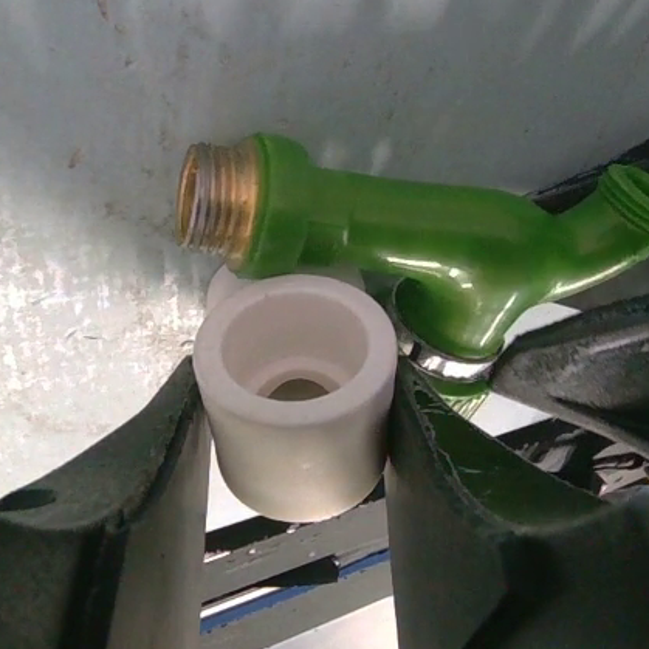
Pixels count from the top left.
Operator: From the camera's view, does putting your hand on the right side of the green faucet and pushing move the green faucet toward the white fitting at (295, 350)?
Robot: Yes
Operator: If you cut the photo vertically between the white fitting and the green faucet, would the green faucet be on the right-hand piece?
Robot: Yes
